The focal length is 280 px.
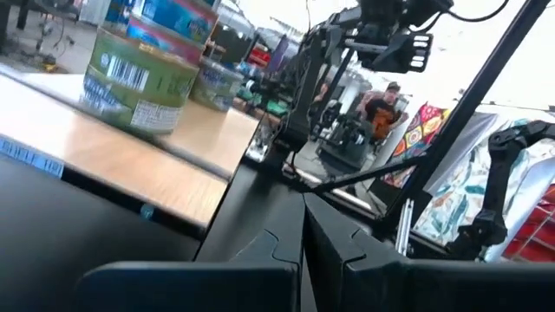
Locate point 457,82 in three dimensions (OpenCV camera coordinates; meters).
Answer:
(2.510, -1.070, 3.922)

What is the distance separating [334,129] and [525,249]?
376.3 centimetres

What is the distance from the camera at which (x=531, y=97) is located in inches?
118.88

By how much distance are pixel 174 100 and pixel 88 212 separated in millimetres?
208

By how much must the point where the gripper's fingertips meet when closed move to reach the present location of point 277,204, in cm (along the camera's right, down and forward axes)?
(-1.5, 8.1, 51.3)

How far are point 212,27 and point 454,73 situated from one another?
179.83 inches

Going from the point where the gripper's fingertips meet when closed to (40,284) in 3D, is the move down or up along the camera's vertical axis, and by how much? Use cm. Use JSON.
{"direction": "down", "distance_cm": 9.1}

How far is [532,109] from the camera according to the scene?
2807 mm

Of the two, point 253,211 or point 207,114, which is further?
point 253,211

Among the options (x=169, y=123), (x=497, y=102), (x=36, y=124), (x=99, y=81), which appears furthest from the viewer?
(x=497, y=102)

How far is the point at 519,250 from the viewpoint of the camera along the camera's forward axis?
12.606 feet

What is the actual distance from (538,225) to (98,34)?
16.863ft

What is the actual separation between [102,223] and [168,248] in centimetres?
8.4

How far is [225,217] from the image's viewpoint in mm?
478

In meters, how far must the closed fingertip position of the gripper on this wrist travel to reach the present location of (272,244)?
0.046

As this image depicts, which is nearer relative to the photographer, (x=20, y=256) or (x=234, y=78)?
(x=20, y=256)

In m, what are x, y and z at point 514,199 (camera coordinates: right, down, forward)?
(1.943, 0.339, 2.292)

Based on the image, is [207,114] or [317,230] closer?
[317,230]

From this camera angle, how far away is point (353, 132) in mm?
1818

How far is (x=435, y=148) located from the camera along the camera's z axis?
0.723m

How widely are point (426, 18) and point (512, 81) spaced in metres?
3.793

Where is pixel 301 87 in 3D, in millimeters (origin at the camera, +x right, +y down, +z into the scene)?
(57, -183, 729)

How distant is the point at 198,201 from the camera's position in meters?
0.188

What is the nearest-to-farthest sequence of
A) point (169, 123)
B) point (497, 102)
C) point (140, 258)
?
point (169, 123), point (140, 258), point (497, 102)

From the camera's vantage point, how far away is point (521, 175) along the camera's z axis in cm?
232.6

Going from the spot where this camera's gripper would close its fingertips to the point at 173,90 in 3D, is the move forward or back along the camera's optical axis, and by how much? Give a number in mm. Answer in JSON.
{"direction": "forward", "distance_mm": 131}

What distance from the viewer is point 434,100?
13.765 feet
